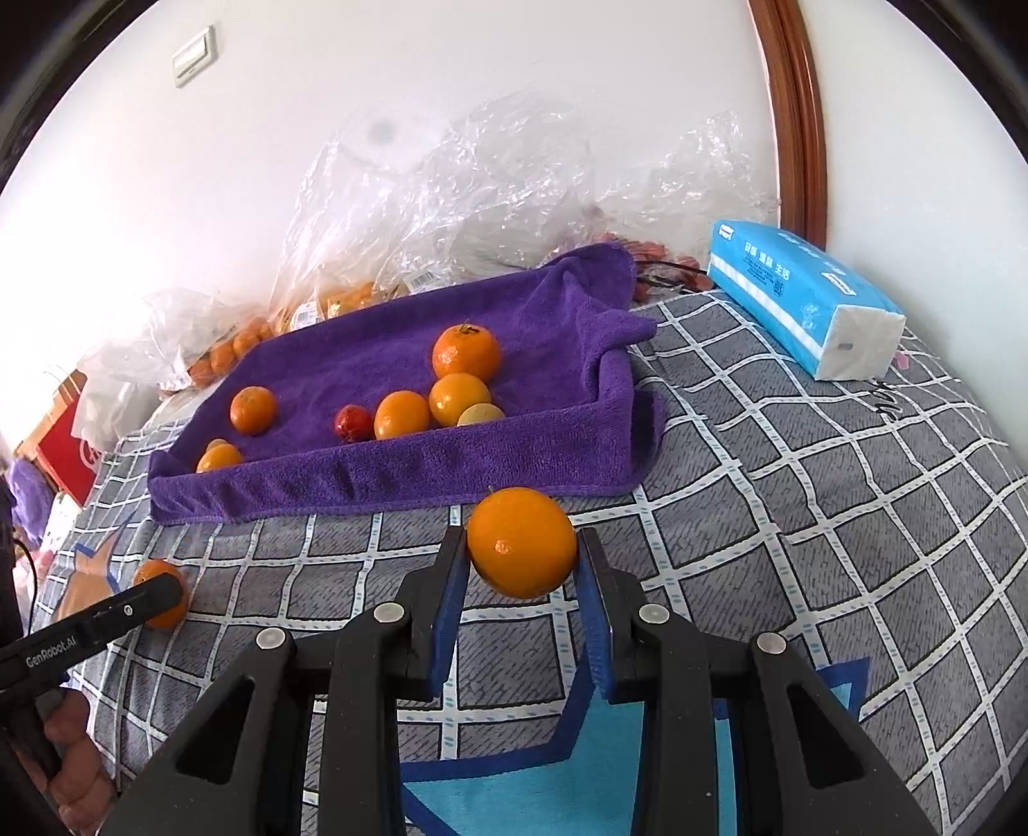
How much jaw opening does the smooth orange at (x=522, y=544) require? 2.9cm
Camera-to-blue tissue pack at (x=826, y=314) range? 16.6cm
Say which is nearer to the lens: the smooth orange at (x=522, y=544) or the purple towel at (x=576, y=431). the smooth orange
